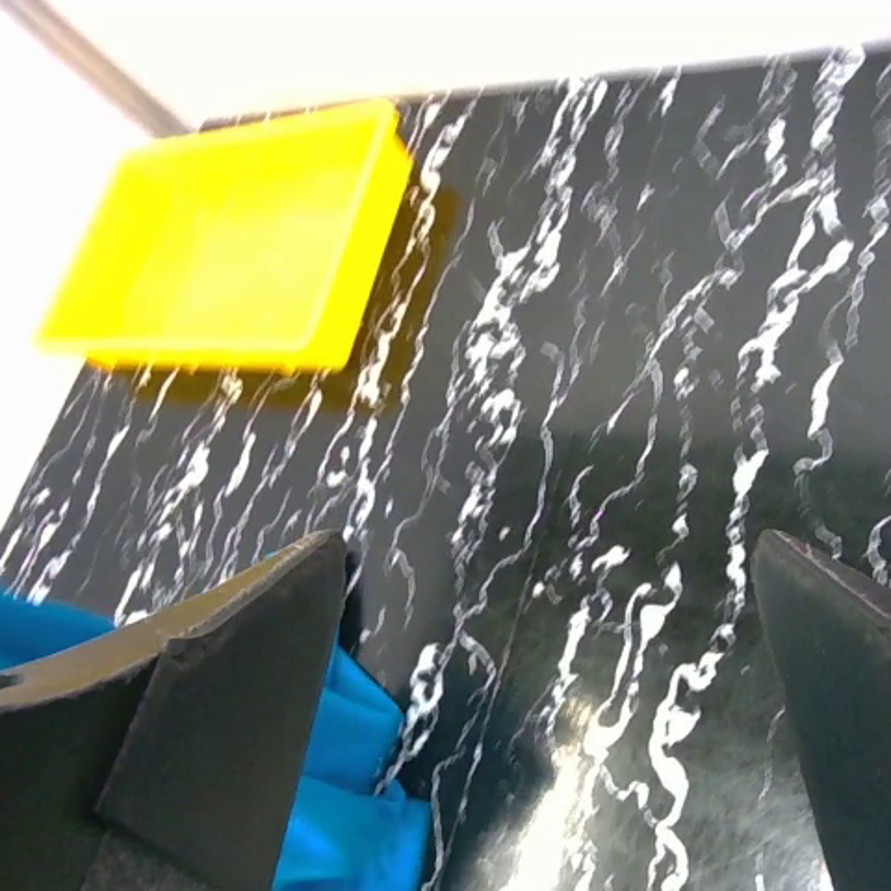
Q1. How far would my fingertips travel in a straight line to get to the blue cloth at (355,836)?
A1. about 34 cm

